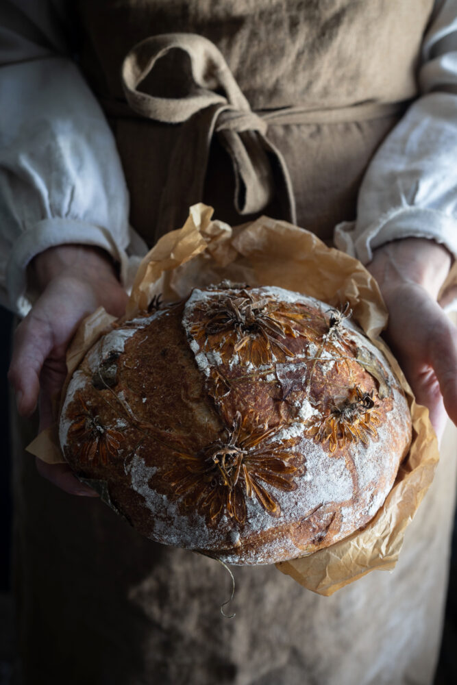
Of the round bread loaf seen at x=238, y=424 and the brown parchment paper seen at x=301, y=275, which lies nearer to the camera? The round bread loaf.
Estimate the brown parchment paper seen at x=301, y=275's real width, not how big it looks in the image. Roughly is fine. 301 millimeters.
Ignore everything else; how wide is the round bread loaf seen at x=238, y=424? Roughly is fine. 227 millimeters.
